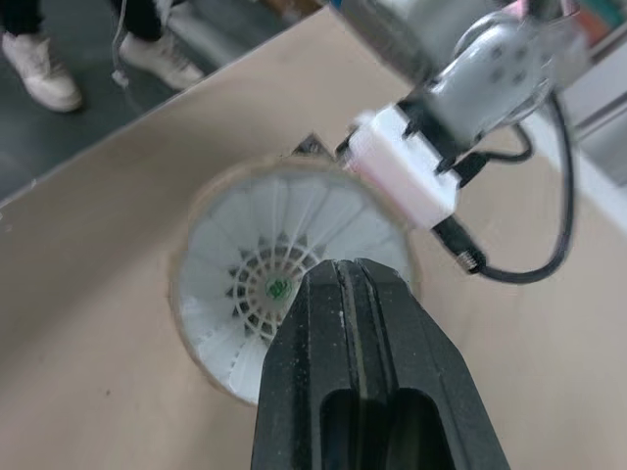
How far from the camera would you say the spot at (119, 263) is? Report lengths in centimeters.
19.7
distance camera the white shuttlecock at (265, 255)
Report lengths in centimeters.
12.8
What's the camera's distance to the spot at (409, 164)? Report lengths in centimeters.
11.8
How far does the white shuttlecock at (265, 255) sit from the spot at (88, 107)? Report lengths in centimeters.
110.9
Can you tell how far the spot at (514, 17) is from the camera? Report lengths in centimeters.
15.9
